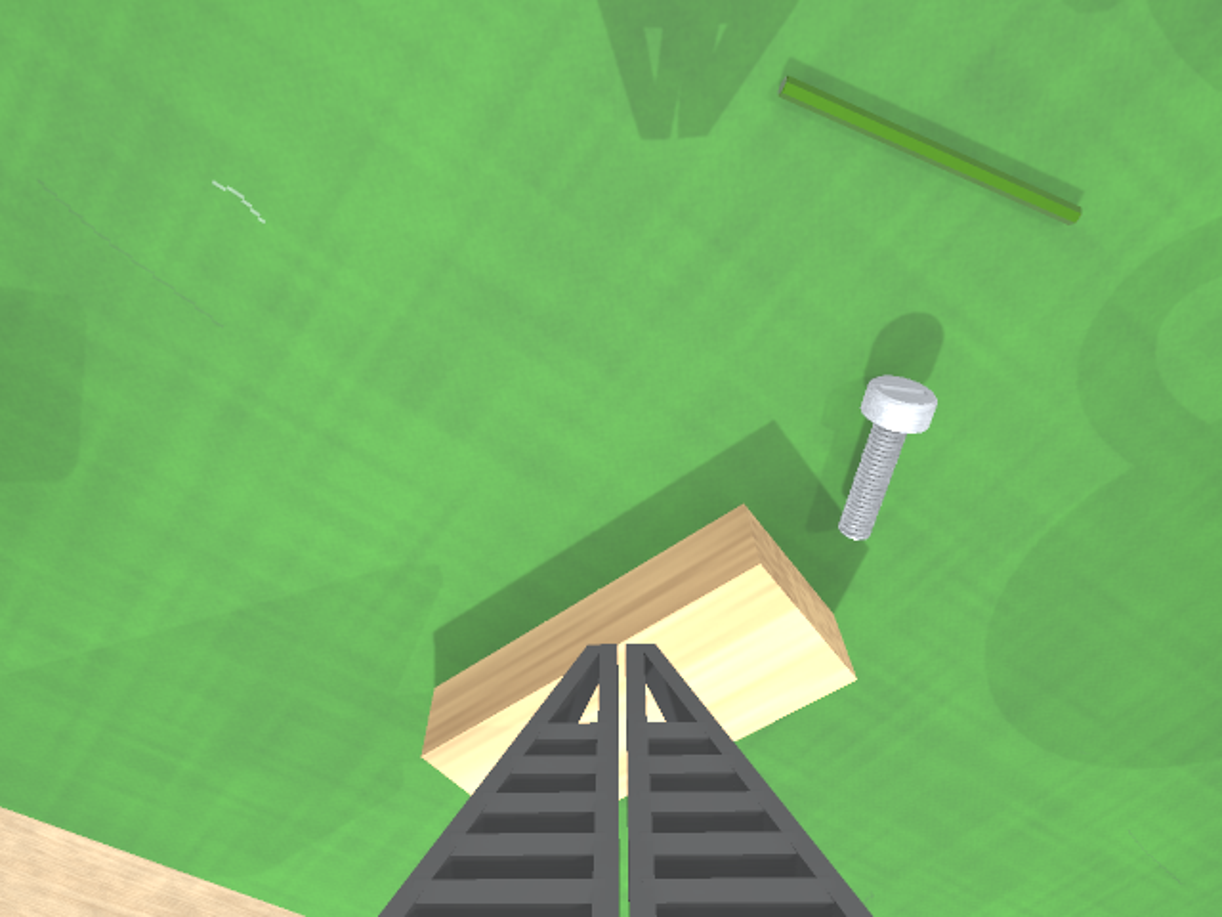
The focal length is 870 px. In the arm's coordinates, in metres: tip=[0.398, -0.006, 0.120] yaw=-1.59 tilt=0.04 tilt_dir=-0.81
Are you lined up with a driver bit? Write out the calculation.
Driver bit: pixel (927, 149)
Spot straight below the gripper: (611, 451)
Offset right in the image ≈ 0.046 m
Offset up in the image ≈ 0.052 m
Image right, in the arm's axes = (cos(yaw), sin(yaw)) = (cos(-1.59), sin(-1.59)) = (-0.019, -1.000)
Image up, in the arm's axes = (-sin(yaw), cos(yaw)) = (1.000, -0.019)
Move = offset right × image right + offset up × image up = 0.046 × (-0.019, -1.000) + 0.052 × (1.000, -0.019) = (0.051, -0.047) m
New position = tip + move = (0.398, -0.006) + (0.051, -0.047) = (0.449, -0.053) m
Length of the move = √(0.051² + (-0.047)²) = 0.069 m
Lined up (within 0.02 m)? 0.069 ≥ 0.02, so no
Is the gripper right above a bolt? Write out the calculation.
Bolt: pixel (883, 446)
Spot straight below the gripper: (611, 451)
Offset right in the image ≈ 0.045 m
Offset up in the image ≈ 0.005 m
Image right, in the arm's axes = (cos(yaw), sin(yaw)) = (cos(-1.59), sin(-1.59)) = (-0.019, -1.000)
Image up, in the arm's axes = (-sin(yaw), cos(yaw)) = (1.000, -0.019)
Move = offset right × image right + offset up × image up = 0.045 × (-0.019, -1.000) + 0.005 × (1.000, -0.019) = (0.004, -0.045) m
New position = tip + move = (0.398, -0.006) + (0.004, -0.045) = (0.402, -0.051) m
Length of the move = √(0.004² + (-0.045)²) = 0.045 m
Lined up (within 0.02 m)? 0.045 ≥ 0.02, so no
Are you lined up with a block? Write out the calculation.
Block: pixel (680, 604)
Spot straight below the gripper: (611, 451)
Offset right in the image ≈ 0.011 m
Offset up in the image ≈ -0.021 m
Image right, in the arm's axes = (cos(yaw), sin(yaw)) = (cos(-1.59), sin(-1.59)) = (-0.019, -1.000)
Image up, in the arm's axes = (-sin(yaw), cos(yaw)) = (1.000, -0.019)
Move = offset right × image right + offset up × image up = 0.011 × (-0.019, -1.000) + (-0.021) × (1.000, -0.019) = (-0.021, -0.011) m
New position = tip + move = (0.398, -0.006) + (-0.021, -0.011) = (0.377, -0.017) m
Length of the move = √((-0.021)² + (-0.011)²) = 0.024 m
Lined up (within 0.02 m)? 0.024 ≥ 0.02, so no
